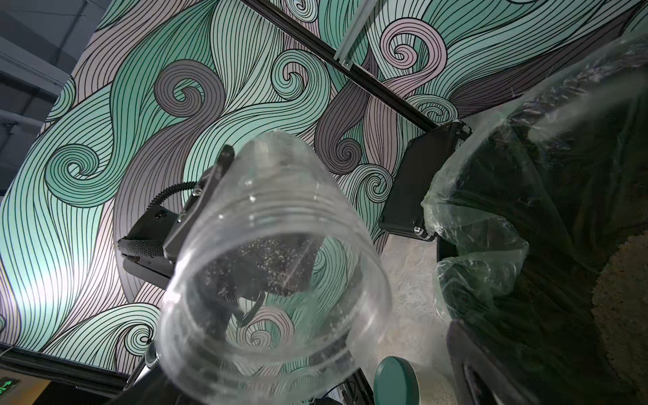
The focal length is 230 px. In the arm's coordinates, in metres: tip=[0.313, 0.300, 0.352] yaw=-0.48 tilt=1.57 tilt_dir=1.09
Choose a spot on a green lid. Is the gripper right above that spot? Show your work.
Green lid: pixel (395, 380)
Spot straight below the gripper: (331, 329)
Gap right in the picture ≈ -0.194 m (measured in the arm's xy plane; from this camera angle, the point appears right of the landing spot)
Gap up in the picture ≈ 0.129 m (measured in the arm's xy plane; from this camera angle, the point appears below the landing spot)
Picture right, in the arm's axes = (cos(yaw), sin(yaw)) = (cos(-0.48), sin(-0.48)) = (0.887, -0.462)
Picture up, in the arm's axes = (-sin(yaw), cos(yaw)) = (0.462, 0.887)
Move = gap right × picture right + gap up × picture up = -0.194 × (0.887, -0.462) + 0.129 × (0.462, 0.887) = (-0.112, 0.204) m
Target = tip + move = (0.313, 0.300) + (-0.112, 0.204) = (0.201, 0.504) m
Length of the move = √((-0.112)² + 0.204²) = 0.233 m
Lined up (within 0.02 m)? 0.233 ≥ 0.02, so no
